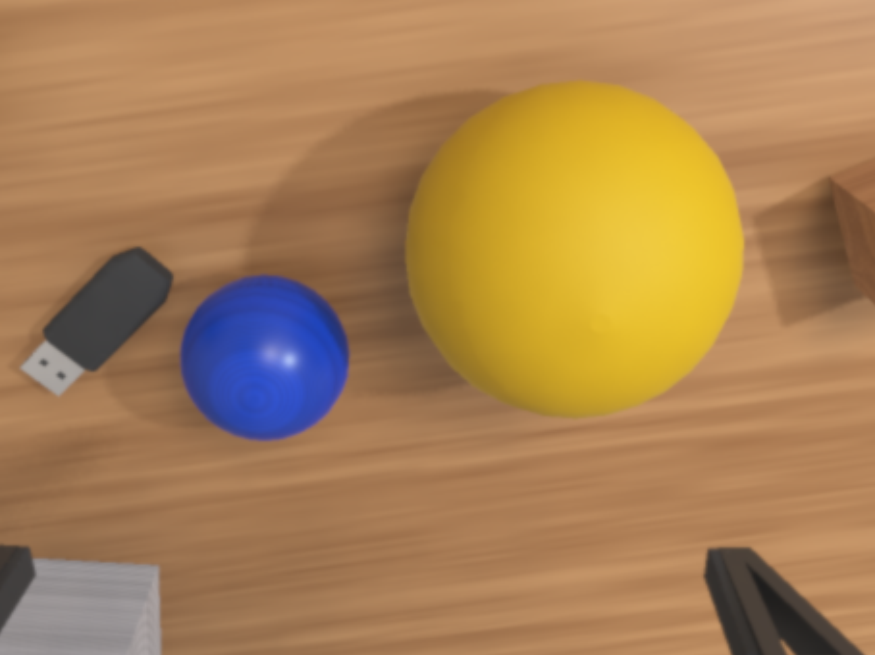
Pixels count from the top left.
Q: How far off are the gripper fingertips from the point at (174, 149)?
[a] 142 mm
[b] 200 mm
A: a
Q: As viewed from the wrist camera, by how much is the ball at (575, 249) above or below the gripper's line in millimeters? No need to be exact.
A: 18 mm up
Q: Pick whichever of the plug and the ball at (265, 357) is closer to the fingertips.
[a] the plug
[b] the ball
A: b
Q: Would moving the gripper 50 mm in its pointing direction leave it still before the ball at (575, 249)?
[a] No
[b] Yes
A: b
